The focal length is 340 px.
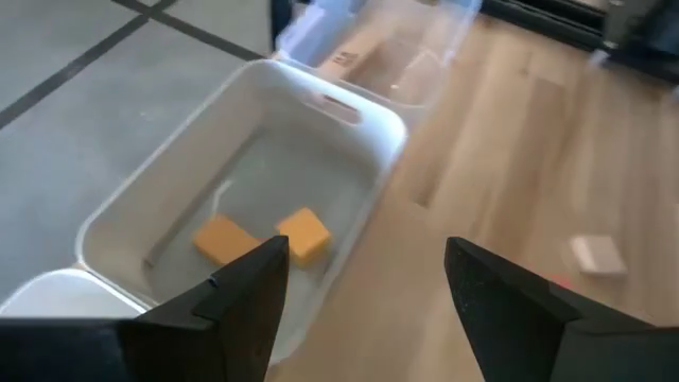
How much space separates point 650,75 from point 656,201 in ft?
0.652

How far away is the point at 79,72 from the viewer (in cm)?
144.9

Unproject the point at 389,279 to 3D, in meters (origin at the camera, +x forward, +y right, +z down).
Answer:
(0.274, 0.038, 0.068)

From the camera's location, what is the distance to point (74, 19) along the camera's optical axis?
1.614 metres

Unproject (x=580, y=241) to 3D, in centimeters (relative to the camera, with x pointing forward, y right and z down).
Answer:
(29.6, 20.7, 4.1)

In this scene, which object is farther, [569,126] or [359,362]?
[569,126]

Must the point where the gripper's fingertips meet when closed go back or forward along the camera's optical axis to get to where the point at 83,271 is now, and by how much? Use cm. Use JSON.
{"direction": "forward", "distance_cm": 7.1}

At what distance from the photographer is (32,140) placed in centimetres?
126.4

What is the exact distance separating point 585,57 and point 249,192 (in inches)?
17.76

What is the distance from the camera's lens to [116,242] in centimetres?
21.6

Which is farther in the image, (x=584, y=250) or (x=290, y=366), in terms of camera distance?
(x=584, y=250)

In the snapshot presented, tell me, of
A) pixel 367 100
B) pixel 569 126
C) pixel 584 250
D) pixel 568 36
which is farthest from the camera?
pixel 568 36

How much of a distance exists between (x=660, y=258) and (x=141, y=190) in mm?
427

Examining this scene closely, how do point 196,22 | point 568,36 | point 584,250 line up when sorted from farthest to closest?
point 196,22 > point 568,36 > point 584,250

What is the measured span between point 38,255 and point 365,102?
128.3 centimetres

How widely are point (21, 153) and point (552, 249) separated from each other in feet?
5.420

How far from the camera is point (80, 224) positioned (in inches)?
44.12

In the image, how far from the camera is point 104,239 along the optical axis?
0.205 meters

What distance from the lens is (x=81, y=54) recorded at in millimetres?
1502

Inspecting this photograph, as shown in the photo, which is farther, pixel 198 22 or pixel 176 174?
pixel 198 22

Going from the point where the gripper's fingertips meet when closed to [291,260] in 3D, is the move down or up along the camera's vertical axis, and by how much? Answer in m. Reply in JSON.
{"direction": "down", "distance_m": 0.033}

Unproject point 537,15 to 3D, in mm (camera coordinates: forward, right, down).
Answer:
(451, 259, -237)

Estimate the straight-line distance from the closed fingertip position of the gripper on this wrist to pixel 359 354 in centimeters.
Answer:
16.6

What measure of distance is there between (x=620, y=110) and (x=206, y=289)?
1.614 feet

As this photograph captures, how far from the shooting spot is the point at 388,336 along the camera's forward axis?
0.253 meters

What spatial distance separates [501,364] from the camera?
0.077 metres

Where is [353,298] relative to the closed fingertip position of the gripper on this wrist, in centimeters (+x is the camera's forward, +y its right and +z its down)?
(15.5, -0.1, 6.1)
